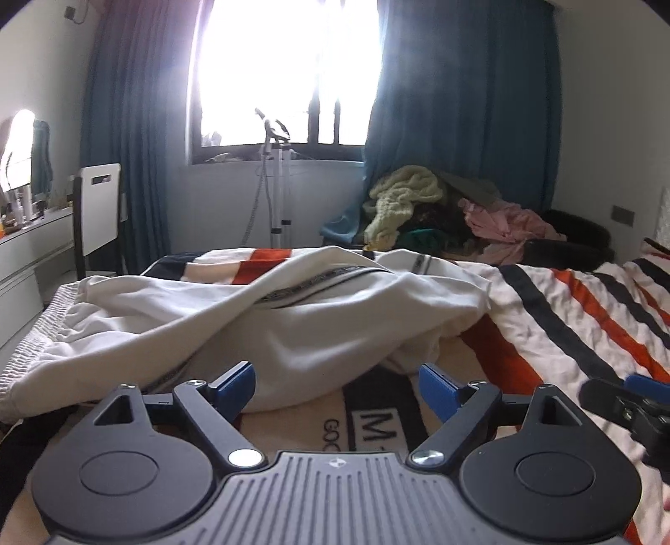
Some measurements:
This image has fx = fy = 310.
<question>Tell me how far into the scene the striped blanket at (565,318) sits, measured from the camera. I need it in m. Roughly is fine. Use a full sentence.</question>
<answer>The camera sees the striped blanket at (565,318) at a depth of 0.6 metres.</answer>
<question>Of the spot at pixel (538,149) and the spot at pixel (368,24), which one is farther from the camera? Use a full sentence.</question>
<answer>Between the spot at pixel (368,24) and the spot at pixel (538,149), the object deeper in the scene is the spot at pixel (538,149).</answer>
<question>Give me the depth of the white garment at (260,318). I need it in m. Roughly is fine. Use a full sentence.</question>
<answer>Measured from the camera, the white garment at (260,318) is 0.3 metres away.</answer>
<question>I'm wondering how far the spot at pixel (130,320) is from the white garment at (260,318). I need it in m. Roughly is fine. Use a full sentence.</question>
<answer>The spot at pixel (130,320) lies at a distance from the white garment at (260,318) of about 0.2 metres.</answer>
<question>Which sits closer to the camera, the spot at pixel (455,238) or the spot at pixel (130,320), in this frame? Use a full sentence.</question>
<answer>Comparing the spot at pixel (455,238) with the spot at pixel (130,320), the nearer to the camera is the spot at pixel (130,320).</answer>
